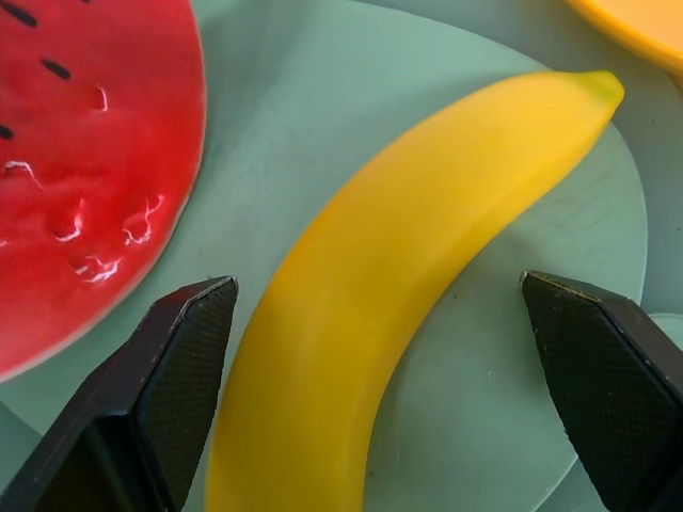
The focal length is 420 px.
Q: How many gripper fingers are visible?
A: There are two gripper fingers visible.
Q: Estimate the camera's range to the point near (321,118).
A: From where the picture was taken, the point near (321,118) is about 129 mm away.
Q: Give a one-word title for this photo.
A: Fruit
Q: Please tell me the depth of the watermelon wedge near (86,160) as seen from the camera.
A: The watermelon wedge near (86,160) sits 111 mm from the camera.
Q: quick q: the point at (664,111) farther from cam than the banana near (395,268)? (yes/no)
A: Yes.
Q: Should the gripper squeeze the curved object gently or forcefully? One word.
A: Gently
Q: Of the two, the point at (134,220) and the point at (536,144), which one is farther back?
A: Out of the point at (134,220) and the point at (536,144), the one further from the camera is the point at (134,220).
